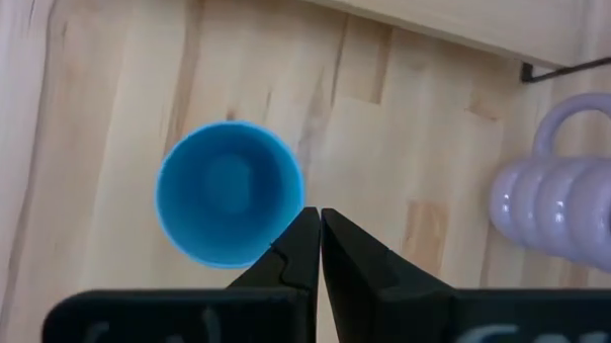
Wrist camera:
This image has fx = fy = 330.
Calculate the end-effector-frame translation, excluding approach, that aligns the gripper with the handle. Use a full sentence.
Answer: Before approaching the handle, the arm must first move 0.239 metres to the right and 0.014 metres up.
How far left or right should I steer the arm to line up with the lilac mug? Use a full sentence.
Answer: Lining my fingers up with the lilac mug takes a sideways move of 0.193 metres to the right.
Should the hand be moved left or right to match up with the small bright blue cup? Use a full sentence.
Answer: The small bright blue cup is positioned to the gripper's left.
